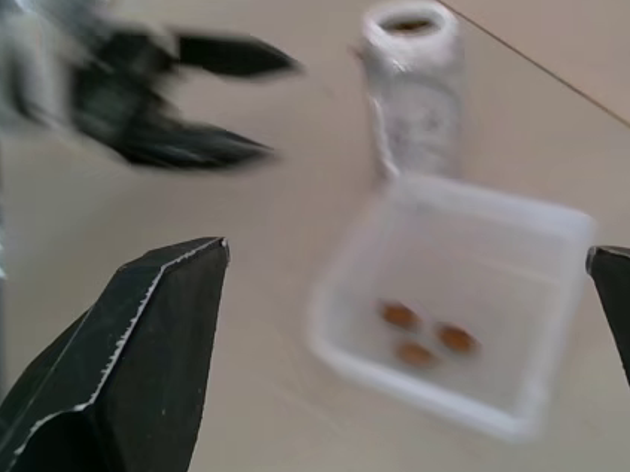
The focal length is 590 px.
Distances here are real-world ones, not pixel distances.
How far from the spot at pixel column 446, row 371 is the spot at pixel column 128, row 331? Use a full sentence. The segment joining the spot at pixel column 128, row 331 and the spot at pixel column 446, row 371 has a length of 22.1 cm.
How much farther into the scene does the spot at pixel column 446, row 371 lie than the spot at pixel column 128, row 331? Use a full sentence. Along the optical axis, the spot at pixel column 446, row 371 lies beyond the spot at pixel column 128, row 331 by 19.9 cm.
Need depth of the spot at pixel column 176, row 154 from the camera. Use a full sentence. From where the picture was taken, the spot at pixel column 176, row 154 is about 29.4 cm away.
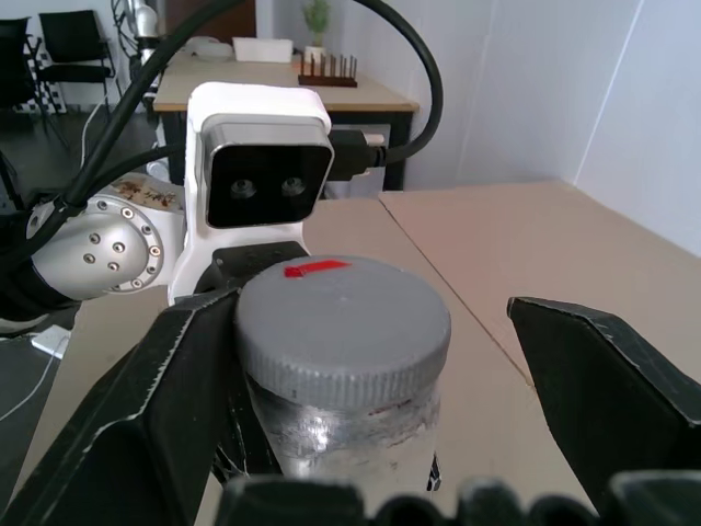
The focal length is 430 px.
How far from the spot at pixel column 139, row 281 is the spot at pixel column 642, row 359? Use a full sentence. The segment joining the spot at pixel column 642, row 359 and the spot at pixel column 139, row 281 has a length of 22.8 cm.
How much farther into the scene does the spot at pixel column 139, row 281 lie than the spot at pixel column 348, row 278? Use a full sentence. Along the optical axis, the spot at pixel column 139, row 281 lies beyond the spot at pixel column 348, row 278 by 12.6 cm.
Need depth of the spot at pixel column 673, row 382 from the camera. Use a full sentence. From where the picture was taken, the spot at pixel column 673, row 382 is about 6.2 cm away.
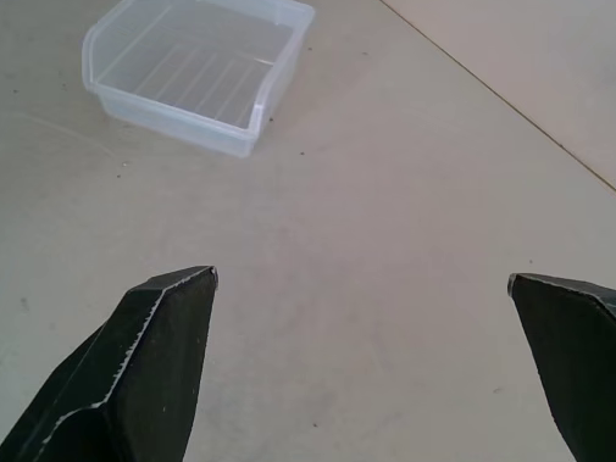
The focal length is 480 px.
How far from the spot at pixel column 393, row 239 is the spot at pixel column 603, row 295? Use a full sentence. The segment joining the spot at pixel column 603, row 295 and the spot at pixel column 393, row 239 has a length of 19.8 cm.
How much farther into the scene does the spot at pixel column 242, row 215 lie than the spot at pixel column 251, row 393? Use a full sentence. Along the optical axis, the spot at pixel column 242, row 215 lies beyond the spot at pixel column 251, row 393 by 5.8 cm.
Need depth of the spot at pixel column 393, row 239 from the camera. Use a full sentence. From where the picture was taken, the spot at pixel column 393, row 239 is about 27.3 cm away.
